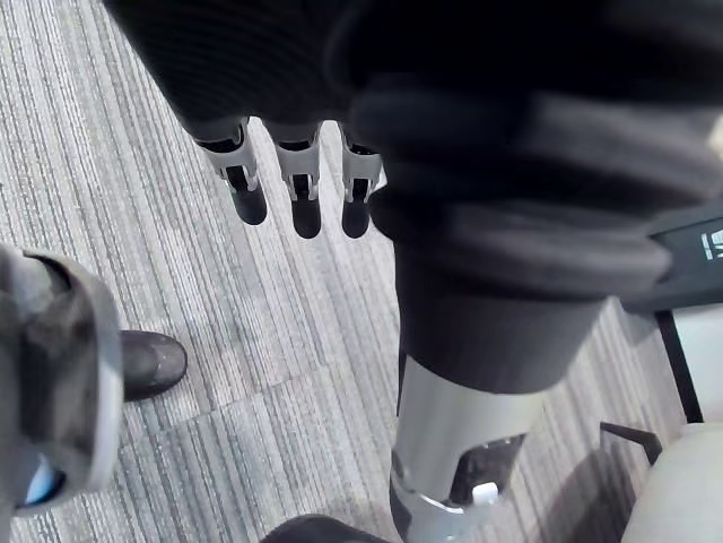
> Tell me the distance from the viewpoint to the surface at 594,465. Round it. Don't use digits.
Sixty-eight centimetres.
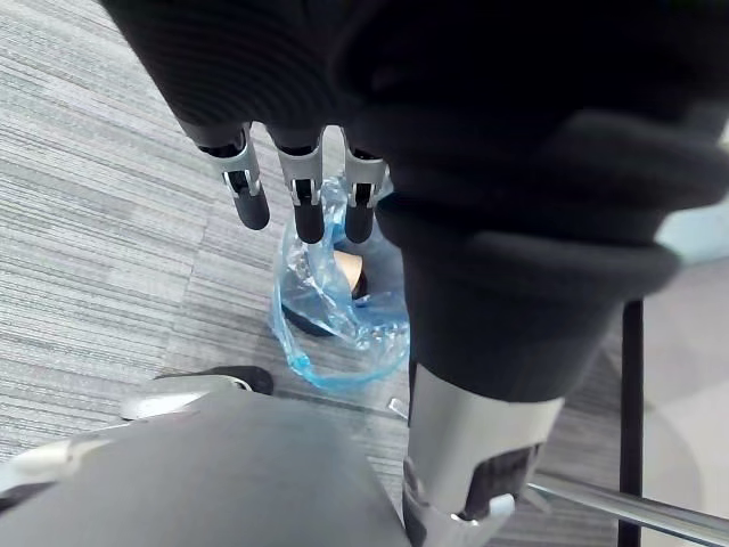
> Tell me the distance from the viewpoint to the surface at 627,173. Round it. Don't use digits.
Five centimetres.
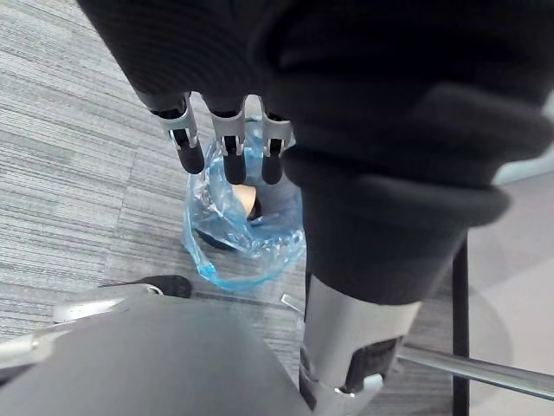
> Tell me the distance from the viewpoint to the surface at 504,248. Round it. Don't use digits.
Eighty-nine centimetres.
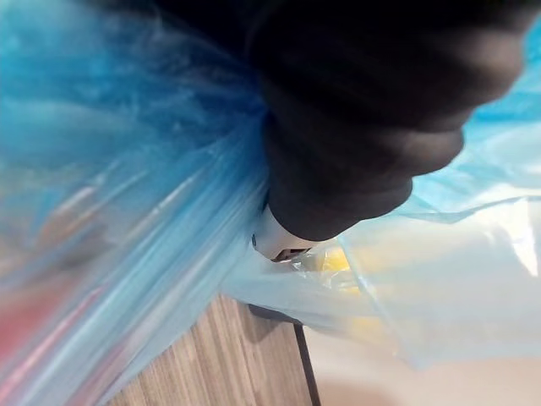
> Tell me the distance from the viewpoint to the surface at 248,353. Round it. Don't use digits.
Ninety-four centimetres.
